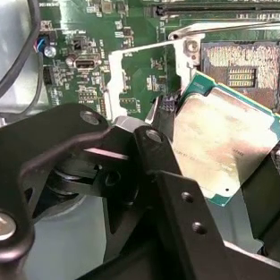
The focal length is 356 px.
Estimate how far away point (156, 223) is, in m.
0.09
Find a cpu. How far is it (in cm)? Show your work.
Position in the image: (223, 139)
Edge pixels: (174, 119), (258, 165)
Size in pixels = √((258 − 174)² + (165 − 119)²) = 96 px
True size ≈ 4.1 cm
Depth = focal length × true size ÷ size in pixels = 356 × 4.1 ÷ 96 = 15.2 cm
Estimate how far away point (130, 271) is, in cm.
7.2
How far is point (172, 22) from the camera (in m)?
0.24
